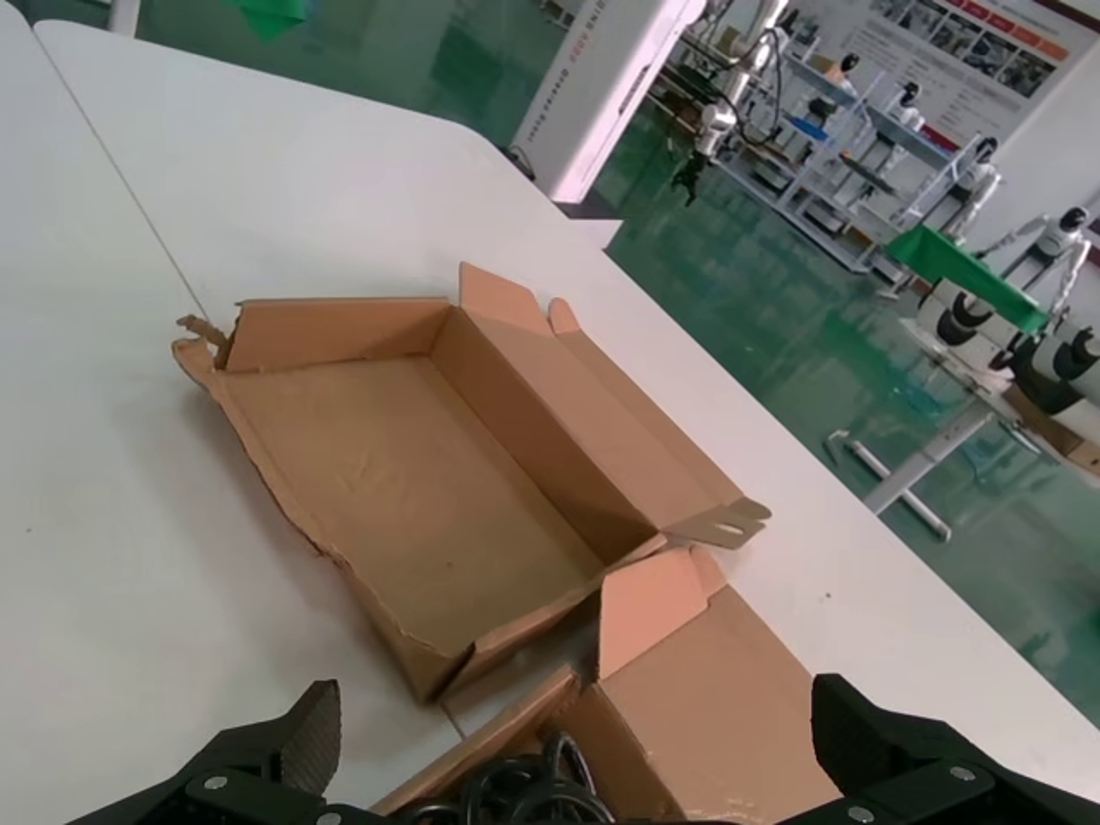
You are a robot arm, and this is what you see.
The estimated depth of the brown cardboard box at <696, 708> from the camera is 352 millimetres.
